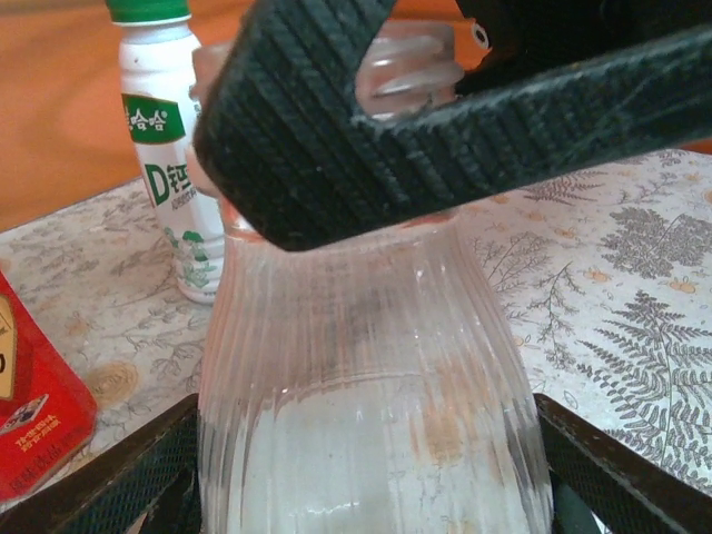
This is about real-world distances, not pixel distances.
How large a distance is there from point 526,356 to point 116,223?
1.275 ft

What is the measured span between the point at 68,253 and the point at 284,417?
0.40m

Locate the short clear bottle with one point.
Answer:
(367, 367)

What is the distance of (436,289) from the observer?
72 millimetres

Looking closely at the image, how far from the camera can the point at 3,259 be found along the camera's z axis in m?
0.38

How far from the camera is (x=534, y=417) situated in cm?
8.1

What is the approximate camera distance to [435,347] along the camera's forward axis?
0.07 m

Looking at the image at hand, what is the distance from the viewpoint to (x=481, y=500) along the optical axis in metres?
0.07

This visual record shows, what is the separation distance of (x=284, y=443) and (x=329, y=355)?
0.050ft

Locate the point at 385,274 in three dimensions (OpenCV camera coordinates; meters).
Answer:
(0.005, 0.001, 0.070)

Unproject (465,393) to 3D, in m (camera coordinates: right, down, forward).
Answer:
(0.017, 0.020, 0.069)

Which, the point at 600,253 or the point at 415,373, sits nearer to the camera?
the point at 415,373

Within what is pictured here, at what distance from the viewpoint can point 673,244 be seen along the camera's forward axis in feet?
1.20

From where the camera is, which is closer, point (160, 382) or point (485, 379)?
point (485, 379)

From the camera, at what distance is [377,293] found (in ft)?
0.23

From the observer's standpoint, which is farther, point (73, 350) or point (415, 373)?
point (73, 350)

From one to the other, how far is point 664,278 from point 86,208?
1.769ft

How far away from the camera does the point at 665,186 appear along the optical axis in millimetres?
449
